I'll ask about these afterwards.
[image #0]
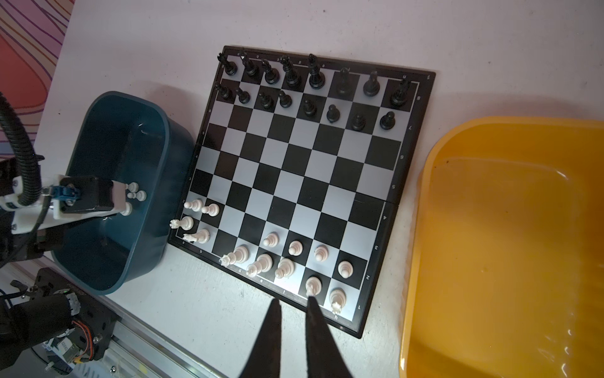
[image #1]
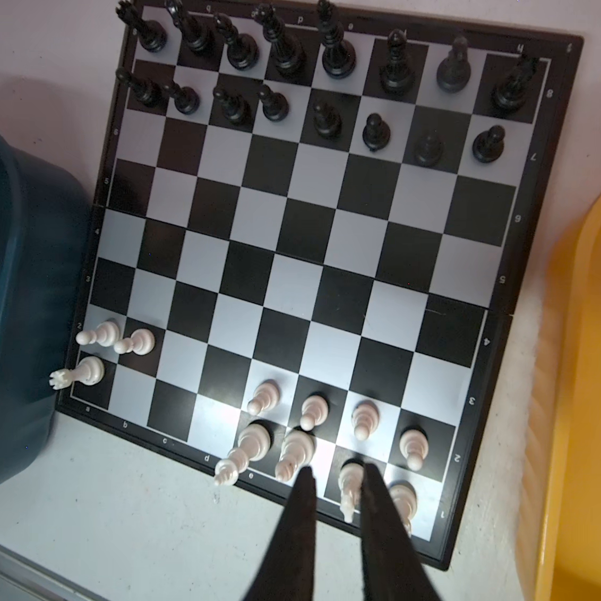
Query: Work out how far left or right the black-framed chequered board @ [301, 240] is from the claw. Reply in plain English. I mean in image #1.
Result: My estimate is 1.7 cm to the left.
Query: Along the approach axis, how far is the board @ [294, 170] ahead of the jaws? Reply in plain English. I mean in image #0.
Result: It's 18.4 cm.
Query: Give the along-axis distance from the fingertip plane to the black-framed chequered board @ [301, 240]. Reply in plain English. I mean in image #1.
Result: Around 14.4 cm to go.
